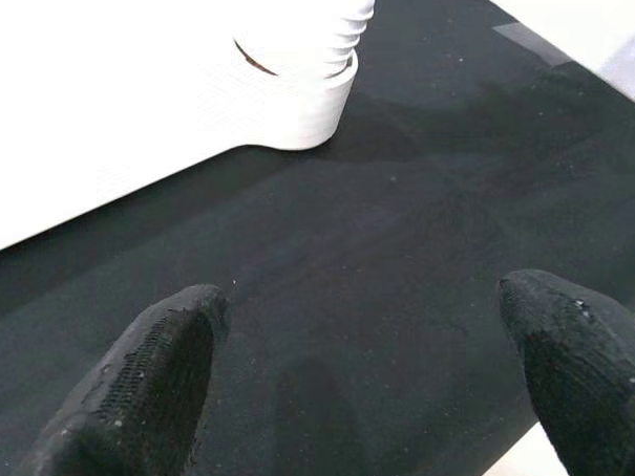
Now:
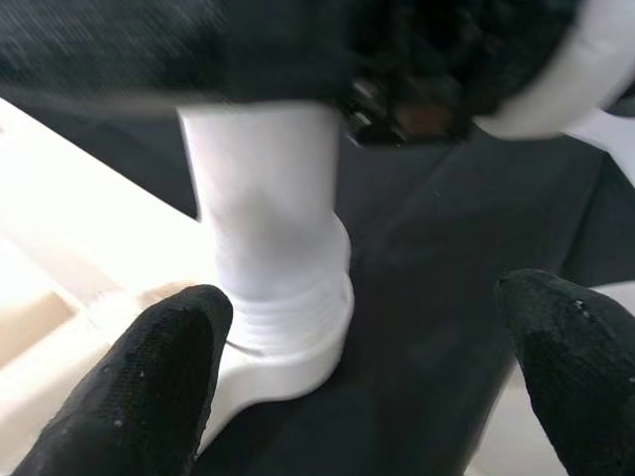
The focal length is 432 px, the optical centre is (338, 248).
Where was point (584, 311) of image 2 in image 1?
on the gripper
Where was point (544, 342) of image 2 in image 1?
on the gripper
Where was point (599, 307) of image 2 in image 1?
on the gripper
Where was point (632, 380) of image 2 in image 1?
on the gripper
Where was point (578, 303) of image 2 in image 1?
on the gripper
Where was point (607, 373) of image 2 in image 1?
on the gripper
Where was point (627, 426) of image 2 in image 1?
on the gripper
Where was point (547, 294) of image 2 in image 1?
on the gripper
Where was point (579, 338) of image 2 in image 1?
on the gripper
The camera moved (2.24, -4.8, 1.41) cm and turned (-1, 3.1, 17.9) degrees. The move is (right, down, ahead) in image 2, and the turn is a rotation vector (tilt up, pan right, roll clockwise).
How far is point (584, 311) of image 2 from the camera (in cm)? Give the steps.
Match in image 1: it moves with the camera, so can't triangulate
Depth ≈ 7.6 cm
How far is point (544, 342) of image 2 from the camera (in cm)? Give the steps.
Match in image 1: it moves with the camera, so can't triangulate
Depth ≈ 8.1 cm
